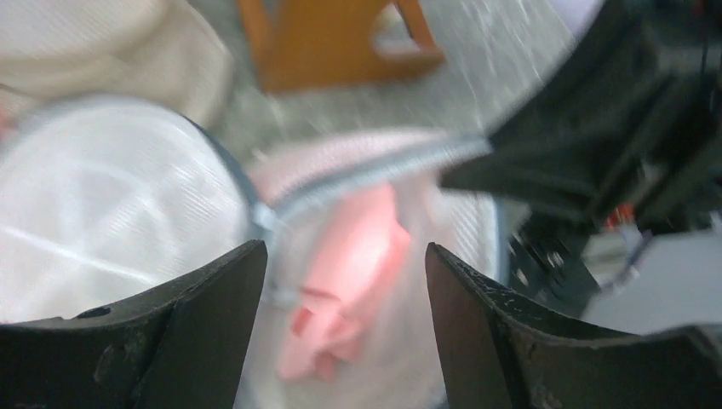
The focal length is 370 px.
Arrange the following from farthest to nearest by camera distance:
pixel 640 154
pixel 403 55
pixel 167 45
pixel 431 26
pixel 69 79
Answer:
pixel 431 26, pixel 403 55, pixel 167 45, pixel 69 79, pixel 640 154

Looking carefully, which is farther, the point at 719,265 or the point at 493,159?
the point at 719,265

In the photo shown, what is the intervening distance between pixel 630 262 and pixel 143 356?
537 mm

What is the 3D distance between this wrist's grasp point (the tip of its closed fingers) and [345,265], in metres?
0.129

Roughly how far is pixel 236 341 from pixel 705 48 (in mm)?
178

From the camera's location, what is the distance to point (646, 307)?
446mm

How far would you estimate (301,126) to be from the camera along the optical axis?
0.323 metres

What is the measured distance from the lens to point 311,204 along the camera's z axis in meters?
0.180

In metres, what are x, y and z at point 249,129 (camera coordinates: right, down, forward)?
(-0.091, -0.064, 0.304)

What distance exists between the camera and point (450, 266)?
113 mm

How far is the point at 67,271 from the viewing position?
174 mm

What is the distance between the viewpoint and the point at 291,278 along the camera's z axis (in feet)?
0.586

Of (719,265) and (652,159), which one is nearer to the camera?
(652,159)

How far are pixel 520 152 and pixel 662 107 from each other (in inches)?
2.23

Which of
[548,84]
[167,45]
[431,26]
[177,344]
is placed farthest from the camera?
[431,26]

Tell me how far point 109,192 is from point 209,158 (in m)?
0.052

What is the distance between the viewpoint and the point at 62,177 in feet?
0.592

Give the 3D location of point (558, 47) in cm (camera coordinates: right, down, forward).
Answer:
(27.8, -22.3, 50.8)

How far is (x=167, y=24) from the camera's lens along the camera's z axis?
0.800 feet

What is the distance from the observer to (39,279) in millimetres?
174

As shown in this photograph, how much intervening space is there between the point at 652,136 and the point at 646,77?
0.028 meters

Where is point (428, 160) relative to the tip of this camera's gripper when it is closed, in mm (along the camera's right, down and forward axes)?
(40, -40, 34)

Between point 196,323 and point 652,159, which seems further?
point 652,159

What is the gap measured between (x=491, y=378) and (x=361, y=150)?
0.448ft

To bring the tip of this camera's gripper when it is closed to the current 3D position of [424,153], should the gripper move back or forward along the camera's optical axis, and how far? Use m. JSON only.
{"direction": "forward", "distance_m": 0.033}

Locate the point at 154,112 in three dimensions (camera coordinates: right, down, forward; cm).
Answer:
(-10.5, -4.8, 18.7)

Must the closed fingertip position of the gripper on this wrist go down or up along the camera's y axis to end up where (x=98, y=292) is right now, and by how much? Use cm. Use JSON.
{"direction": "down", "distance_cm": 2.3}
